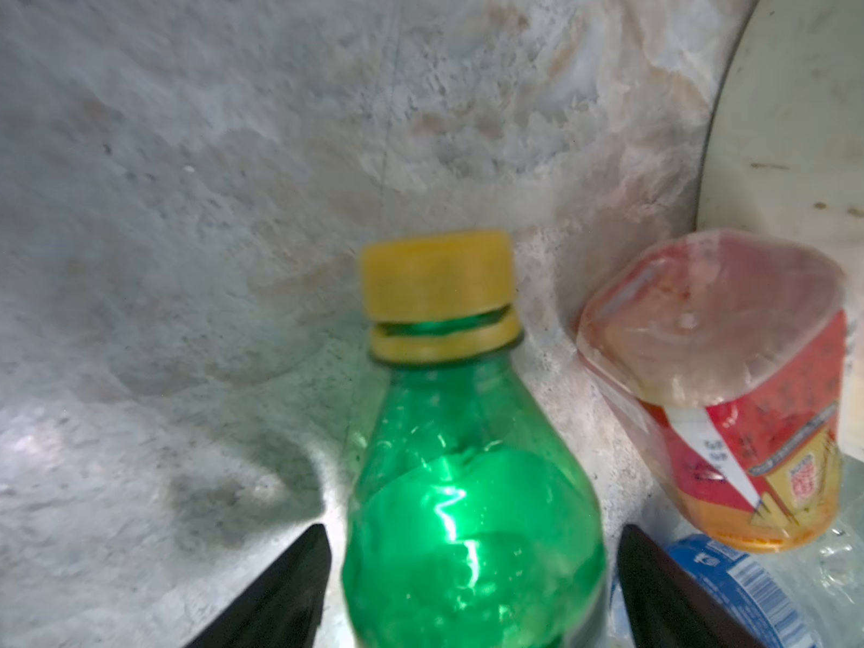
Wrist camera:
From the camera's view, to which side is the orange-red labelled bottle at x=749, y=427 displaced from the gripper, right or left?
a) left b) right
Answer:
b) right
Which side of the frame should the arm head for if it wants to avoid the bin at x=860, y=141: right or left?
a) left b) right
Answer:
a) left
